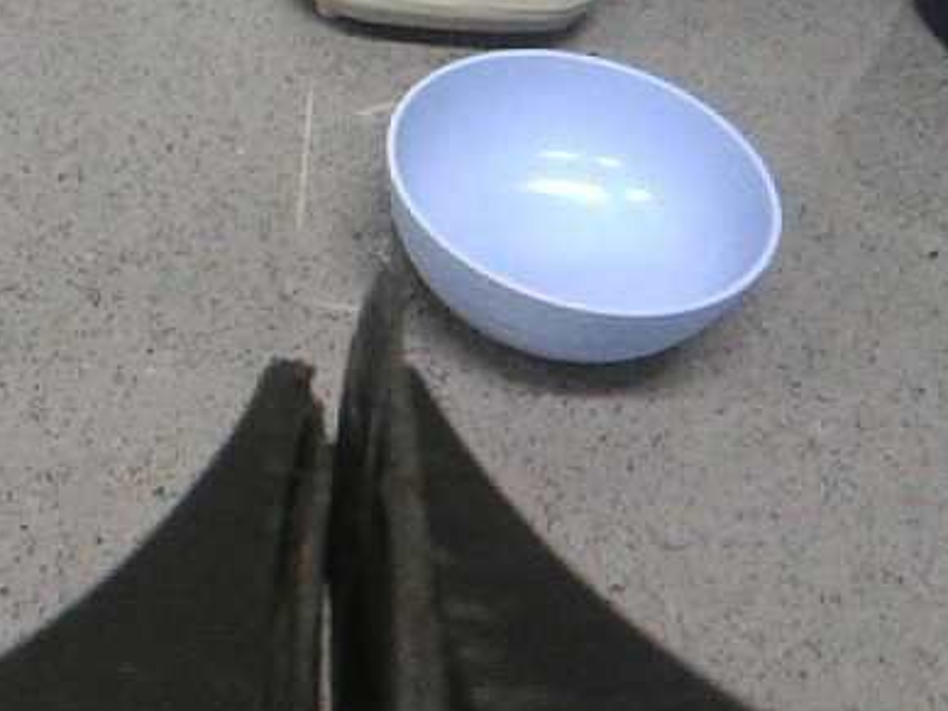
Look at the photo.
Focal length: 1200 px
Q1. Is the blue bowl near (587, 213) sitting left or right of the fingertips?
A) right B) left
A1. A) right

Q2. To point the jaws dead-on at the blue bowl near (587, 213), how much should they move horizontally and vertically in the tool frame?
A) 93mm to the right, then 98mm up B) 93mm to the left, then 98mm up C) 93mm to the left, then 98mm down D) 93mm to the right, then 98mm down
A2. D) 93mm to the right, then 98mm down

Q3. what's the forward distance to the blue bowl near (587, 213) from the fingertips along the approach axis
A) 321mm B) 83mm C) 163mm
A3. A) 321mm

